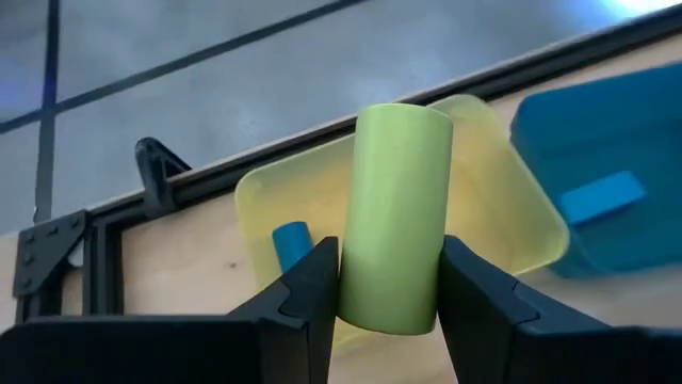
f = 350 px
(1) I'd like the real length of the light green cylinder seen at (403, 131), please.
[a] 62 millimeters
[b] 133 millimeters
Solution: a
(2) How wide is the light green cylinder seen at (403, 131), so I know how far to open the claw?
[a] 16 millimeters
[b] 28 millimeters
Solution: b
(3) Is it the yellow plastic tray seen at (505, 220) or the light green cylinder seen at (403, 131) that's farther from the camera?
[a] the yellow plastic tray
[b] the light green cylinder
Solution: a
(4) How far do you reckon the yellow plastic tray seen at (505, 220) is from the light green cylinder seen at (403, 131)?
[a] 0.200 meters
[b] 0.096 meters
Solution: a
